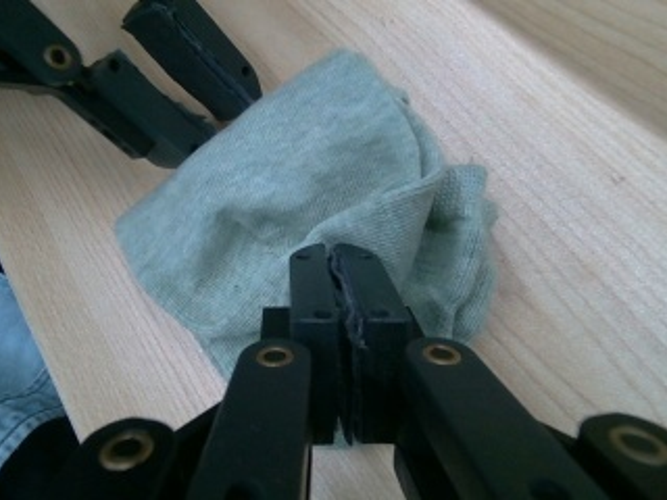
Quick sanity check: the spot at <632, 332> more than 3 inches out from the camera?
Answer:
Yes.
How much extra distance from the camera does the spot at <486, 338> have compared with the spot at <347, 265>? I need it in inches. Just the number.
Answer:
1.1
What's the depth of the sock near <288, 176> in this frame? I need it in inches. Just the number.
Answer:
4.2
What distance separates the spot at <634, 267> from the camera? I need it in inches. Just the number.
Answer:
4.4
How far off is the spot at <520, 198> from whoever took this picture? I need it in inches. Just the number.
Answer:
4.8
Estimate the distance between the camera and the spot at <73, 317>. I need it in inches. Just the number.
Answer:
5.4
the depth at the spot at <188, 346>? I need it in inches. Just the number.
Answer:
5.0
What's the distance between the spot at <520, 198> and the spot at <73, 317>? I need it in inches. Just the number.
Answer:
5.4
